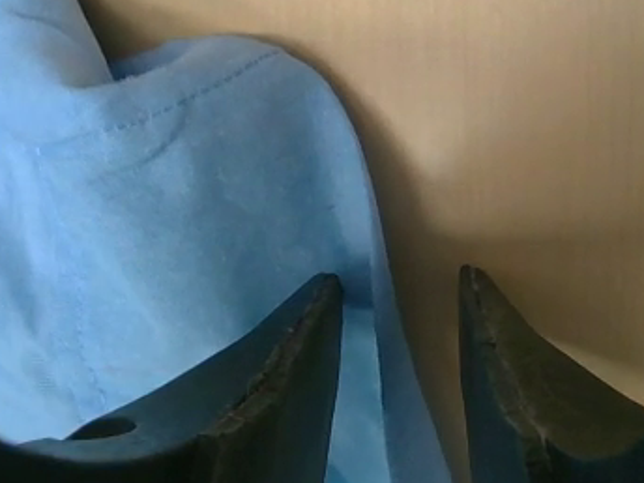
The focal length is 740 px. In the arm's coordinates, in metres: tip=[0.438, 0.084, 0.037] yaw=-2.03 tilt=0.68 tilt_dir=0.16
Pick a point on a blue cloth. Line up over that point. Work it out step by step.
Blue cloth: pixel (57, 223)
Where the gripper would land: (399, 286)
Error right in the image ≈ -0.070 m
Error up in the image ≈ 0.011 m
Image right, in the arm's axes = (cos(yaw), sin(yaw)) = (cos(-2.03), sin(-2.03)) = (-0.443, -0.896)
Image up, in the arm's axes = (-sin(yaw), cos(yaw)) = (0.896, -0.443)
Move = error right · image right + error up · image up = -0.070 · (-0.443, -0.896) + 0.011 · (0.896, -0.443) = (0.041, 0.058) m
Target = tip + move = (0.438, 0.084) + (0.041, 0.058) = (0.479, 0.142) m
Length of the move = √(0.041² + 0.058²) = 0.071 m
Already lined up (within 0.02 m)? 0.071 ≥ 0.02, so no
